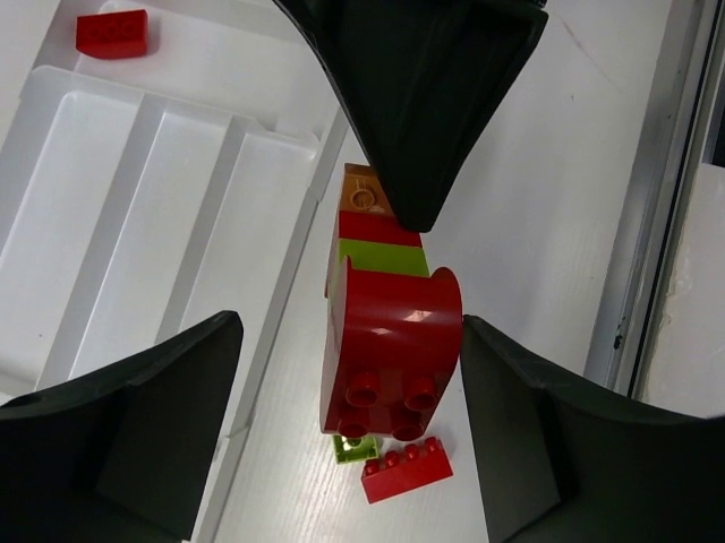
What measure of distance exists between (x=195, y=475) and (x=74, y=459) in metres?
0.052

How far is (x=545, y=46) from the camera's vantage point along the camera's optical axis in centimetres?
37.7

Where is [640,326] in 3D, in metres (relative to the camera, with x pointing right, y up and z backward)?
(0.214, -0.039, -0.340)

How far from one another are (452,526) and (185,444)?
0.963 feet

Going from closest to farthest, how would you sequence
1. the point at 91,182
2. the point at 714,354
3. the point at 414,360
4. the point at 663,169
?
1. the point at 414,360
2. the point at 714,354
3. the point at 663,169
4. the point at 91,182

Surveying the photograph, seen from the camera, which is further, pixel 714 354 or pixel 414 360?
pixel 714 354

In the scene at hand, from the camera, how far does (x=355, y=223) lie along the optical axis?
168mm

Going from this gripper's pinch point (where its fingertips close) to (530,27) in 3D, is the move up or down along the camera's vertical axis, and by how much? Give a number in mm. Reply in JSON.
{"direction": "up", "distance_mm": 87}

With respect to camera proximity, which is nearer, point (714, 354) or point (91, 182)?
point (714, 354)

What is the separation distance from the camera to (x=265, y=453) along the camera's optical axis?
1.153 ft

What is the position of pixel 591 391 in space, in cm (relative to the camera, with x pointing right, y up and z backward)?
(4.3, -2.2, -8.4)

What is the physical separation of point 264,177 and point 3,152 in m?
0.220

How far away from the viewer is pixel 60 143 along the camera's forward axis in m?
0.400

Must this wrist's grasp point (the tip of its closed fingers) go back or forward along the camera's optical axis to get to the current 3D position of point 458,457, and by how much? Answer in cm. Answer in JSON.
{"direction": "forward", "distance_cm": 19.0}

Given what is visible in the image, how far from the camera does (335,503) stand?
0.342 meters

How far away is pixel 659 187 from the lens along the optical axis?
0.352m

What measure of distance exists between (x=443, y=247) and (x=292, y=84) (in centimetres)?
19.5

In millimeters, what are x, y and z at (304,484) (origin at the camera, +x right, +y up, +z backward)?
(-46, -164, -346)

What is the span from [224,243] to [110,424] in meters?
0.311

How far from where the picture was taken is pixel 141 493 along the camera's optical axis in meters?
0.086

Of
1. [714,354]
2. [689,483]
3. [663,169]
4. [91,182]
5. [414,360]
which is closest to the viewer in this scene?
[689,483]

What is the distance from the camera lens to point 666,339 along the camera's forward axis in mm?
332

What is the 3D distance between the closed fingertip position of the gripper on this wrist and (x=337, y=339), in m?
0.023

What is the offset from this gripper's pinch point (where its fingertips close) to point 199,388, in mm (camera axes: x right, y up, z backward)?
(-36, -13, 34)

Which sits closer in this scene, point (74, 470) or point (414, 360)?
point (74, 470)

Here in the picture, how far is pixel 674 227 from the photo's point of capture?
0.343m

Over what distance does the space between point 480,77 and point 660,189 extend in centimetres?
29.3
